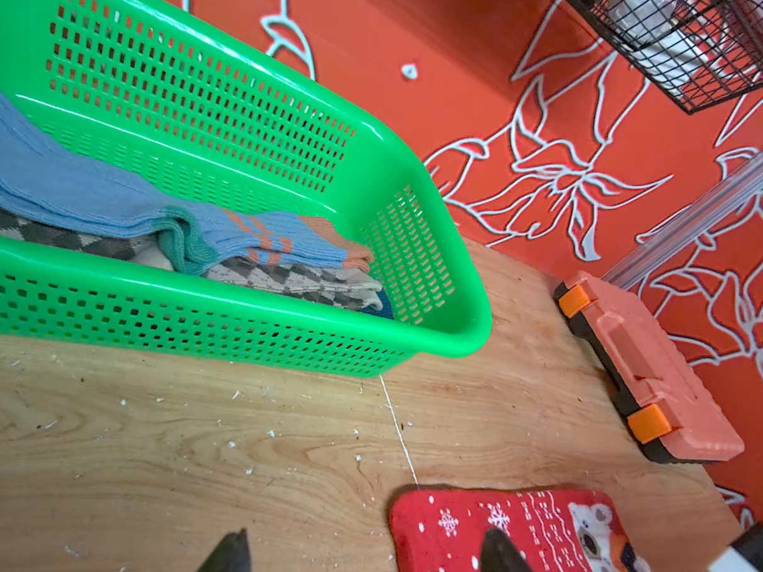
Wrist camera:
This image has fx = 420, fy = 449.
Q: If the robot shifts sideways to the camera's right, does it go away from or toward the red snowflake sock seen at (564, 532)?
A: toward
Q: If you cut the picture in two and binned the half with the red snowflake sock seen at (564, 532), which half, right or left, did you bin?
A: right
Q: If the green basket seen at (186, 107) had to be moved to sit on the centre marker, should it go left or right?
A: right
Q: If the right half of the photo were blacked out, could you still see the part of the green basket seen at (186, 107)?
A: yes
